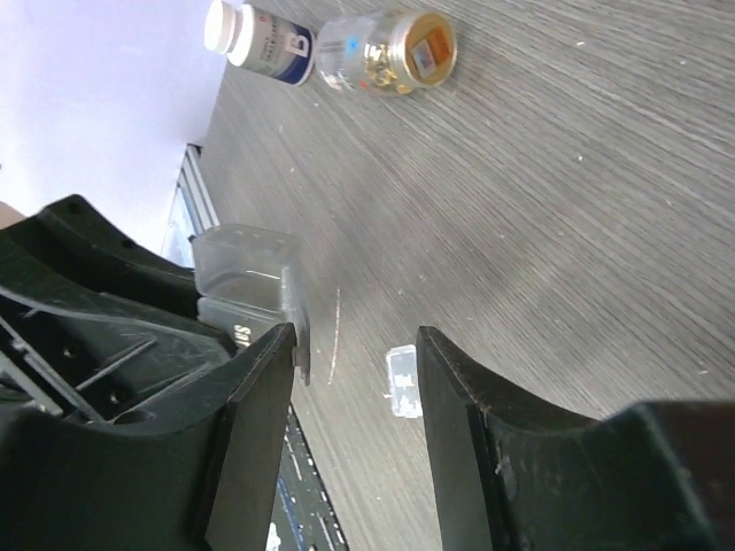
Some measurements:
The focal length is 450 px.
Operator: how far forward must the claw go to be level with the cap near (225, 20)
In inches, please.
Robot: Roughly 12.2 inches.
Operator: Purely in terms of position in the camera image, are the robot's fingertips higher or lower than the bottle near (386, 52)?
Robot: Lower.
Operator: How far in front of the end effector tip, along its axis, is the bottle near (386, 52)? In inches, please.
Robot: Roughly 7.3 inches.
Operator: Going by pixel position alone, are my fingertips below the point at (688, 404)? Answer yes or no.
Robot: No.
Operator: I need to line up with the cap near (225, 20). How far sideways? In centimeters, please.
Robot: Left 10.7 centimeters.
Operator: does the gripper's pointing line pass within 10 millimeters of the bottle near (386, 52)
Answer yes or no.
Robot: No.
